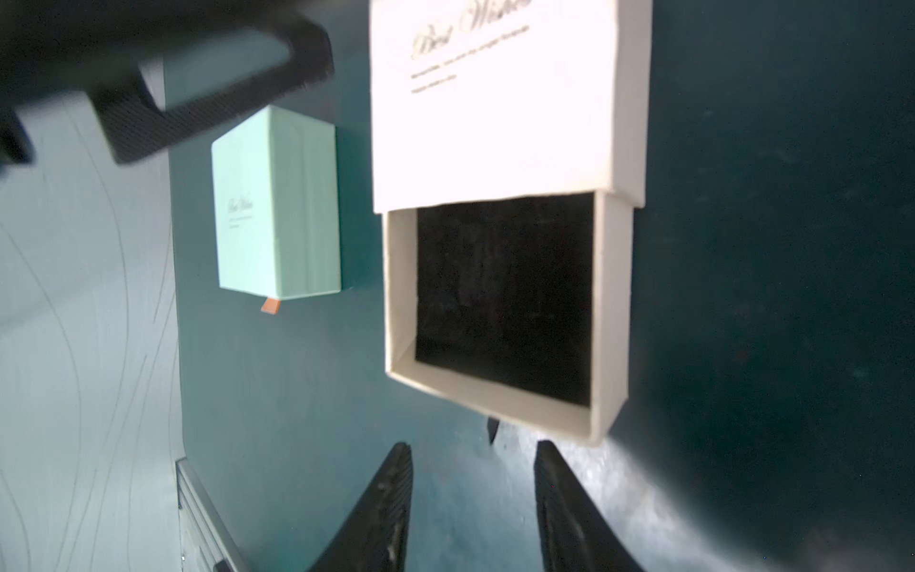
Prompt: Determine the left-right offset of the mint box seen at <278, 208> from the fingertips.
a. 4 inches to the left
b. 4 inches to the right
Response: a.

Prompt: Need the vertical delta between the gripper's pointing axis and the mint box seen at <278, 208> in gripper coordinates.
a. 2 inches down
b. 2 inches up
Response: b.

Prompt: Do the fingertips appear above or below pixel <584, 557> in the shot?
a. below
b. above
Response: b.

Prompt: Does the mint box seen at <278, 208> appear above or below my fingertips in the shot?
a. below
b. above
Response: b.

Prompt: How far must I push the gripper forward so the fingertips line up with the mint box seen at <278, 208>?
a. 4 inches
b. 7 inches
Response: a.

